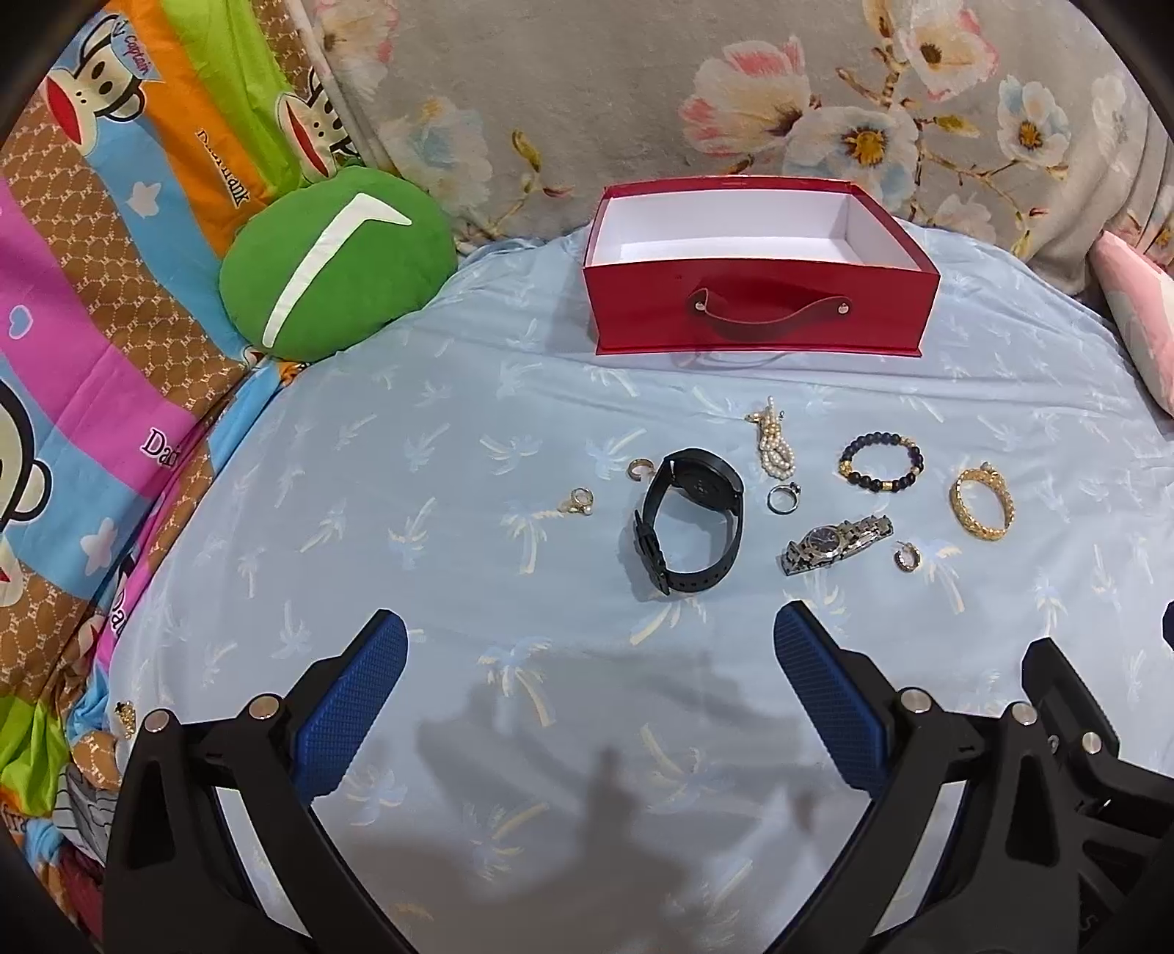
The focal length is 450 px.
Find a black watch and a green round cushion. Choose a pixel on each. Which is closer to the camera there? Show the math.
Black watch: pixel (703, 475), depth ~ 25.7 cm
Green round cushion: pixel (332, 263), depth ~ 50.2 cm
Depths: 25.7 < 50.2
Answer: black watch
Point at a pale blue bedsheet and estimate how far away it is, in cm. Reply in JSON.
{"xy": [593, 763], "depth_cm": 18.7}
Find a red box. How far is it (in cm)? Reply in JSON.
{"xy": [706, 263], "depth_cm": 32.9}
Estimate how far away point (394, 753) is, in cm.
19.9
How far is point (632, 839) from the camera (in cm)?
15.7
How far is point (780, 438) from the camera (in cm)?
29.9
